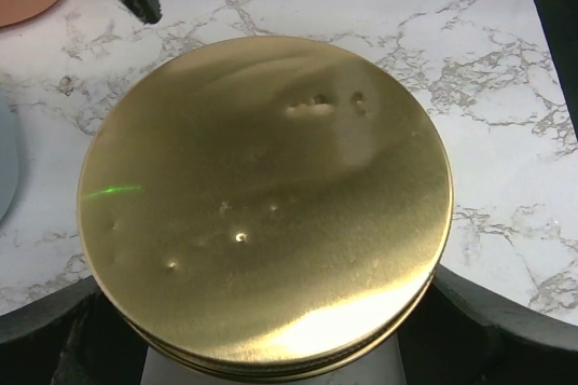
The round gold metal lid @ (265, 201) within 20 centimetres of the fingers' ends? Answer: Yep.
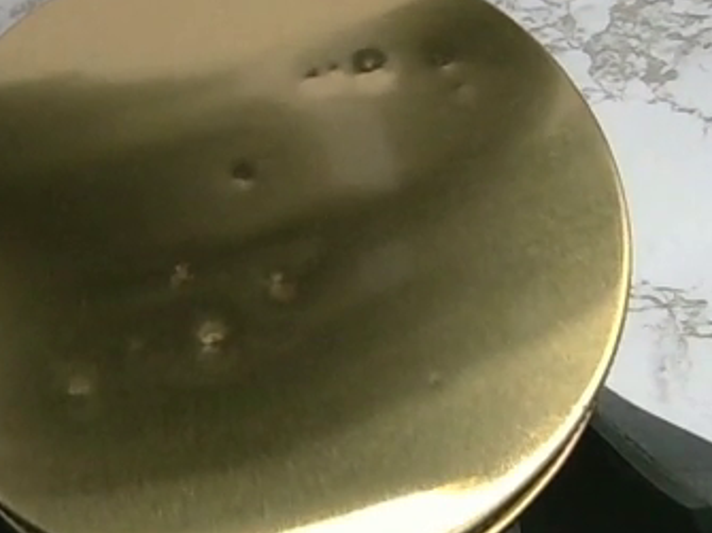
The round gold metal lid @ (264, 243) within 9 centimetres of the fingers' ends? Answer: Yep.
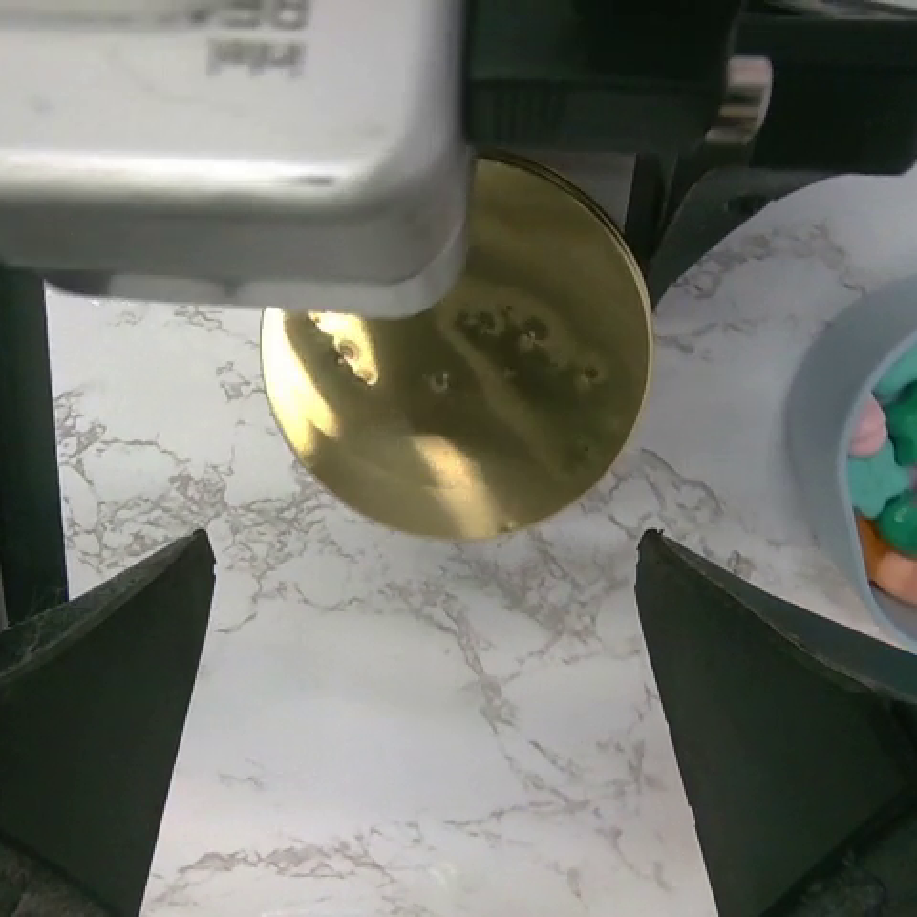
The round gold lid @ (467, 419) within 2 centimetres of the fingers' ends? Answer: Nope.
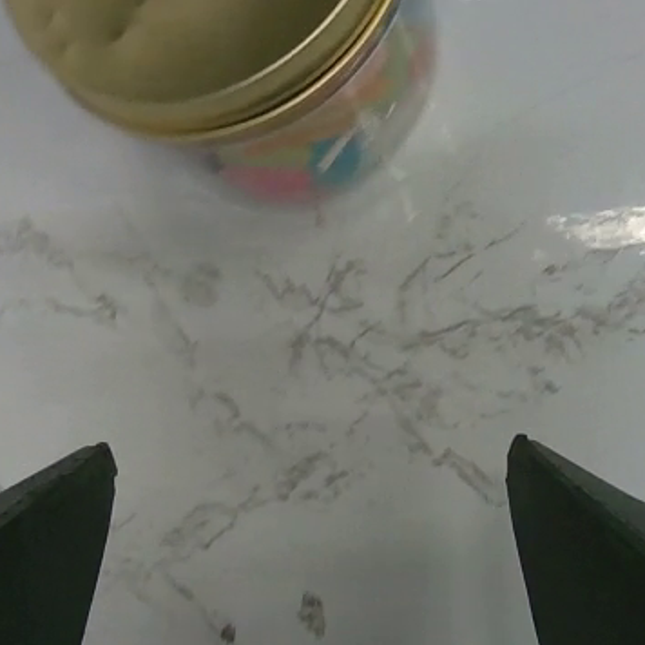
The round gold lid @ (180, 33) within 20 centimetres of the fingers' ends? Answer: Yep.
